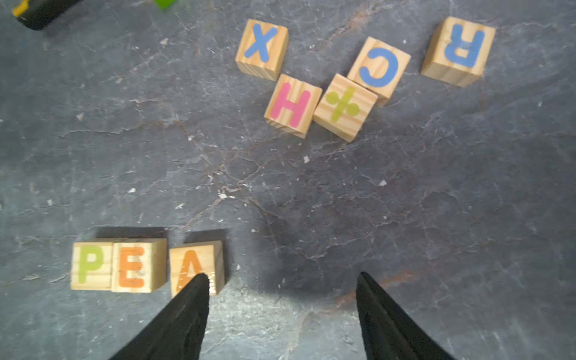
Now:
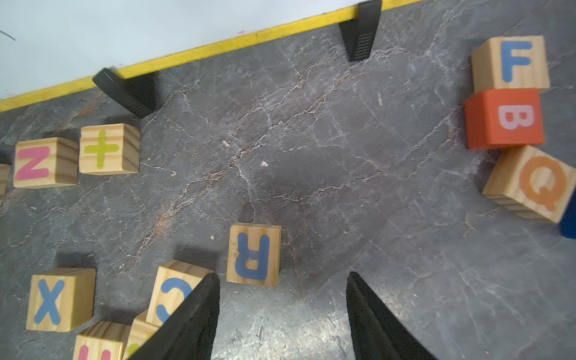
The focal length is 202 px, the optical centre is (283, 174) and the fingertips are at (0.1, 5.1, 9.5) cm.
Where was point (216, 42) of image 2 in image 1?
out of view
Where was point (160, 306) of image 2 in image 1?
[364, 68]
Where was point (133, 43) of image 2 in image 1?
out of view
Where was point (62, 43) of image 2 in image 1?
out of view
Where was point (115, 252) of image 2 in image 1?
[307, 34]
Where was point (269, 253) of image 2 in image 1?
[482, 46]
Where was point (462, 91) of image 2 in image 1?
out of view
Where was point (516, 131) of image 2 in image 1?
out of view
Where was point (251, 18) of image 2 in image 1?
out of view
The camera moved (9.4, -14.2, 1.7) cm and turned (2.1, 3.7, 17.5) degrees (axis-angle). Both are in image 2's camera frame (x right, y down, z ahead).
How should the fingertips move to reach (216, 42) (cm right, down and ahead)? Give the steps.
Match in image 1: out of view, so can't triangulate
Depth by eye ≈ 12.3 cm
Right of the camera ≈ -4.1 cm
Down from the camera ≈ -7.5 cm
Offset = (right, down, depth) − fingertips = (-4.1, -7.5, 12.3) − (0.1, 5.1, 9.5) = (-4.2, -12.6, 2.8) cm
Between the fingers? no
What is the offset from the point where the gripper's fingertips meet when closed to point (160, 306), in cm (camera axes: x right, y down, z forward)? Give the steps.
Match in image 1: (364, 68)
Lens distortion: small
With the camera's turn undone = (364, 68) rotated by (-2.1, -3.7, -17.5) degrees = (315, 62)
Shift in y = 62 − 306 = -244 px
Pixels from centre = 62 − 174 = -112 px
Depth = (focal length × move down − pixels from centre × move ahead) / shift = (202 × (-14.2) − (-112) × 1.7) / (-244) = (-2868.4 − (-190.4)) / (-244) = -2678 / (-244) = 11.0 cm
Right of the camera ≈ -6.7 cm
Down from the camera ≈ 6.7 cm
Offset = (right, down, depth) − fingertips = (-6.7, 6.7, 11.0) − (0.1, 5.1, 9.5) = (-6.8, 1.6, 1.5) cm
Between the fingers? no
